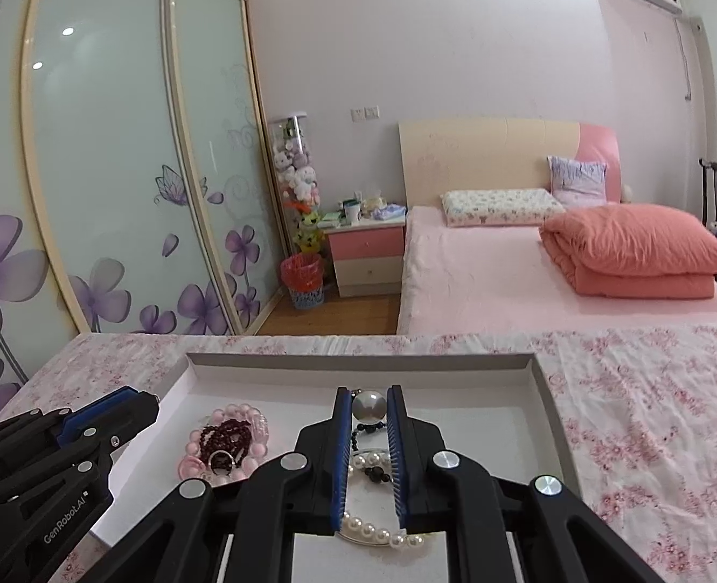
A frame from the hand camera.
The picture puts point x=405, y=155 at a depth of 1.90 meters.
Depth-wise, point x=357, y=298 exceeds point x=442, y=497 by 1.99 meters.
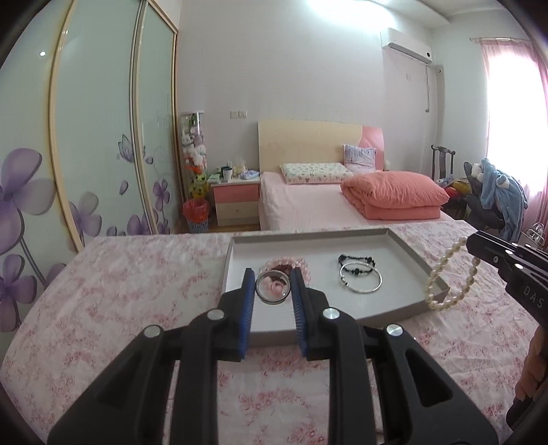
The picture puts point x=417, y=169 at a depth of 2.46 meters.
